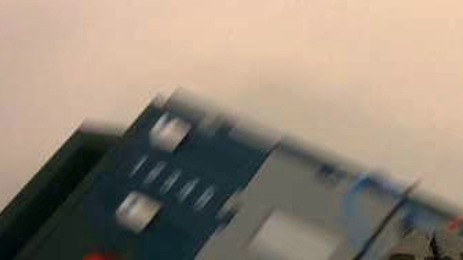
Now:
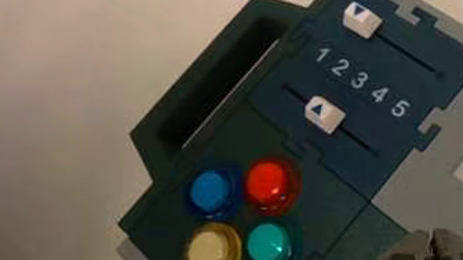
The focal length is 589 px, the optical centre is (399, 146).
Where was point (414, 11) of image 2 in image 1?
[218, 116]
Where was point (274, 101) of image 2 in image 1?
[98, 205]
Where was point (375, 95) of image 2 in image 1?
[187, 186]
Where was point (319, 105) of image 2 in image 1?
[133, 200]
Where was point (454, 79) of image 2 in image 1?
[250, 165]
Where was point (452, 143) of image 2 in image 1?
[251, 217]
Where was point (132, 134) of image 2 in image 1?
out of view
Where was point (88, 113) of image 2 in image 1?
out of view
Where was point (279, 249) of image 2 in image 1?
out of view
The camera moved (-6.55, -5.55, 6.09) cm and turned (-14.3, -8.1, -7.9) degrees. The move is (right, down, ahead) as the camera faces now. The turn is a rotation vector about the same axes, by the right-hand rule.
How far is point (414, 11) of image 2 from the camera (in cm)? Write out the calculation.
In image 1: (218, 116)
Lens distortion: small
Without the rotation = (218, 116) rotated by (14.3, 8.1, 7.9) degrees = (316, -53)
Shift in x = 316 - 414 = -98 px
Pixels from centre = 316 - 399 = -83 px
Depth = (focal length * move right - pixels from centre * move ahead) / shift = (589 * (-6.55) - (-83) * 6.09) / (-98) = (-3857.95 - (-505.47)) / (-98) = -3352.48 / (-98) = 34.2 cm
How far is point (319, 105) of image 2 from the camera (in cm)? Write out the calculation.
In image 1: (133, 200)
Lens distortion: small
Without the rotation = (133, 200) rotated by (14.3, 8.1, 7.9) degrees = (230, 23)
Shift in x = 230 - 319 = -89 px
Pixels from centre = 230 - 399 = -169 px
Depth = (focal length * move right - pixels from centre * move ahead) / shift = (589 * (-6.55) - (-169) * 6.09) / (-89) = (-3857.95 - (-1029.21)) / (-89) = -2828.74 / (-89) = 31.8 cm
